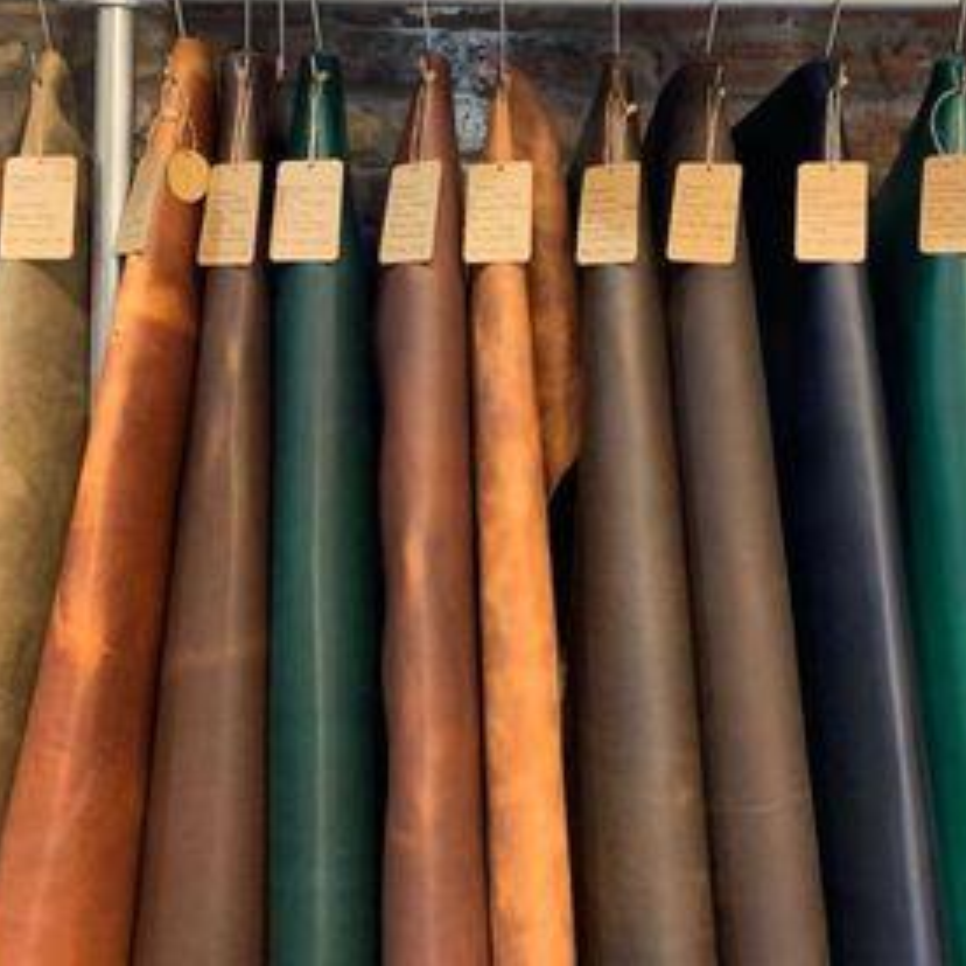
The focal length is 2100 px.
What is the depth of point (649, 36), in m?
2.88
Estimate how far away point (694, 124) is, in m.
2.29
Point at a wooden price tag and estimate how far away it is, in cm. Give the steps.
Pixel: (957, 204)
Edges: (953, 253), (960, 155)
Apparent size = sqrt((960 - 953)^2 + (253 - 155)^2) = 98 px
True size ≈ 10.3 cm
Distance from the camera = focal length * true size / apparent size = 2100 * 10.3 / 98 = 220.7 cm
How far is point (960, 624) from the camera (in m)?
2.10
